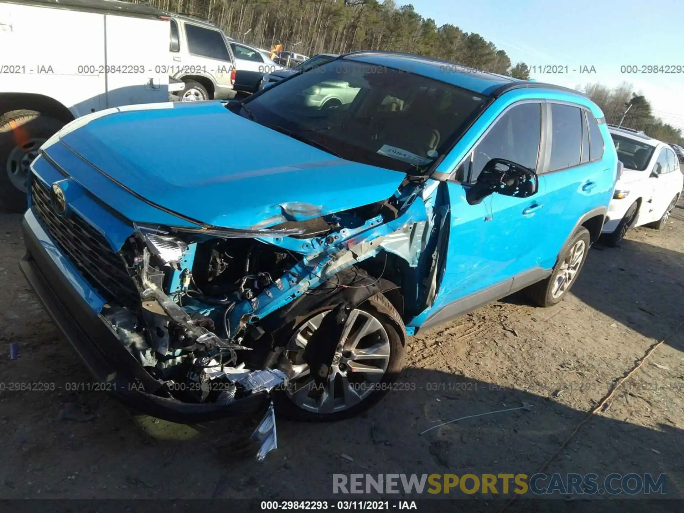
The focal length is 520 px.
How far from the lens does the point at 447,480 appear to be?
9.82 ft

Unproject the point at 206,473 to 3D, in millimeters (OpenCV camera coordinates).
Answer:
(-699, 1115, 2680)

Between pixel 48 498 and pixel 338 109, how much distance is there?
2.90m

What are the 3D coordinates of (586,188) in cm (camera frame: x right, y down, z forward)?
(218, -60, 465)

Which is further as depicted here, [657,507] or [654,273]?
[654,273]

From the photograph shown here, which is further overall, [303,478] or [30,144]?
[30,144]

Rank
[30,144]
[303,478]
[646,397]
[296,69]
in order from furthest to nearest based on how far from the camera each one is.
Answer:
[296,69] → [30,144] → [646,397] → [303,478]

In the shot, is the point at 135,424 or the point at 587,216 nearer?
the point at 135,424

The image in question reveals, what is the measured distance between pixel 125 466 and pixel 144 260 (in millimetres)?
1129

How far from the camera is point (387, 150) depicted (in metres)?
3.38

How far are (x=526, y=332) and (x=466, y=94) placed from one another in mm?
2400

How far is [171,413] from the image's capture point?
2.36 meters

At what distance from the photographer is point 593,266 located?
7.22 metres

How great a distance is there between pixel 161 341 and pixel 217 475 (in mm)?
853

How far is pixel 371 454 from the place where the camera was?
9.95 feet

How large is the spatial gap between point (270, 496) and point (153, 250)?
4.51 ft

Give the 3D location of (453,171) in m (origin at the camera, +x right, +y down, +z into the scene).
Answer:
(0.69, -0.52, 3.21)

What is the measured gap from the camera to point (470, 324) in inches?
191

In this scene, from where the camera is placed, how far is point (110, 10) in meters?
5.21

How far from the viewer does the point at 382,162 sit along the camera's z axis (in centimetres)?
325

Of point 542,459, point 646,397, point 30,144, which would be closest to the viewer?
point 542,459

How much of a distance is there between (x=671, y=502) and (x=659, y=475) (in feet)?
0.71

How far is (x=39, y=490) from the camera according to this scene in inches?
95.4
